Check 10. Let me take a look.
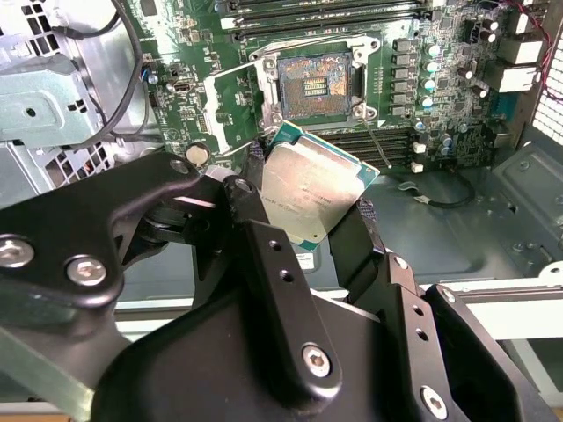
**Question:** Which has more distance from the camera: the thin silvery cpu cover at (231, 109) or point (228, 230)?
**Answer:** Of point (228, 230) and the thin silvery cpu cover at (231, 109), the one with the larger depth is the thin silvery cpu cover at (231, 109).

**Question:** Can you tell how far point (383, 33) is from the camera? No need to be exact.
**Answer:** The distance between the lens and point (383, 33) is 27 cm.

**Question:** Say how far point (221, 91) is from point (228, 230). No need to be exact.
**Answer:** As the crow flies, point (221, 91) to point (228, 230) is 22 cm.

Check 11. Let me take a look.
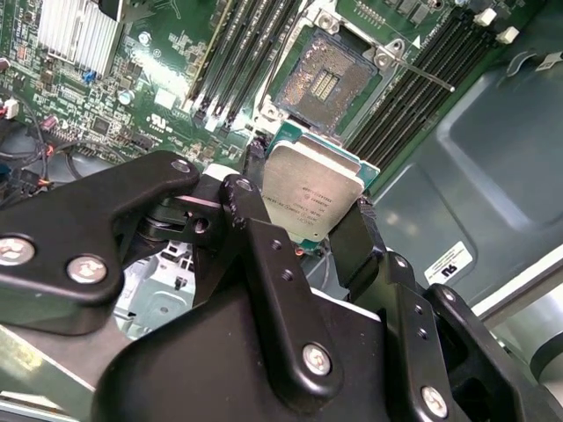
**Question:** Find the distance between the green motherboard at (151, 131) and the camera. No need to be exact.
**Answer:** The range from the camera to the green motherboard at (151, 131) is 27 cm.

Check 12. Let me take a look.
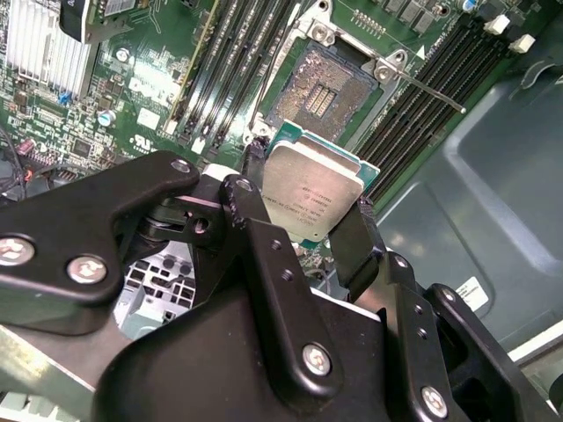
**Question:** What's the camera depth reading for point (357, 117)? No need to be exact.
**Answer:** The distance between the lens and point (357, 117) is 23 cm.

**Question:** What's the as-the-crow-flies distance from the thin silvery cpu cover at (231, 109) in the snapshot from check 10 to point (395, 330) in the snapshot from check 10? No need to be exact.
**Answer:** The Euclidean distance from the thin silvery cpu cover at (231, 109) in the snapshot from check 10 to point (395, 330) in the snapshot from check 10 measures 26 cm.

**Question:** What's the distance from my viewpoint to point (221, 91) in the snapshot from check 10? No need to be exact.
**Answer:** The range from the camera to point (221, 91) in the snapshot from check 10 is 30 cm.

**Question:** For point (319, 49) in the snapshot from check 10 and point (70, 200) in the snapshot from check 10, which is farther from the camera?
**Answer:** Seen from the camera, of point (319, 49) in the snapshot from check 10 and point (70, 200) in the snapshot from check 10 the further one is point (319, 49) in the snapshot from check 10.

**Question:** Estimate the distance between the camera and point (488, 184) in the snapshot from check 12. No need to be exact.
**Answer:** From where the picture was taken, point (488, 184) in the snapshot from check 12 is about 20 cm away.

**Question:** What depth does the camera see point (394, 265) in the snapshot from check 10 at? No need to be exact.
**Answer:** Point (394, 265) in the snapshot from check 10 appears at a camera distance of 12 cm.

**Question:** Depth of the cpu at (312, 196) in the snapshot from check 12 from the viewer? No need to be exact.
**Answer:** The camera is separated from the cpu at (312, 196) in the snapshot from check 12 by 15 cm.

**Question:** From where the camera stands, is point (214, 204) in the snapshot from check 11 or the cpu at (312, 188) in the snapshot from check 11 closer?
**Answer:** Of point (214, 204) in the snapshot from check 11 and the cpu at (312, 188) in the snapshot from check 11, the shallower in depth is point (214, 204) in the snapshot from check 11.

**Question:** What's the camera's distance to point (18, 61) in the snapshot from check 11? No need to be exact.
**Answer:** The scene depth at point (18, 61) in the snapshot from check 11 is 24 cm.

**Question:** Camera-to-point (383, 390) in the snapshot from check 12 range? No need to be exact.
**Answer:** Looking through the camera, point (383, 390) in the snapshot from check 12 is about 7 cm away.

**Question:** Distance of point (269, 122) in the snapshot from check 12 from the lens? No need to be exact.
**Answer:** Seen from the camera, point (269, 122) in the snapshot from check 12 lies at a depth of 23 cm.

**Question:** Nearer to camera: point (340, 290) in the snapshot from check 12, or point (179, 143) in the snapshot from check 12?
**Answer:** In the depth comparison of point (340, 290) in the snapshot from check 12 and point (179, 143) in the snapshot from check 12, the closer one is point (179, 143) in the snapshot from check 12.

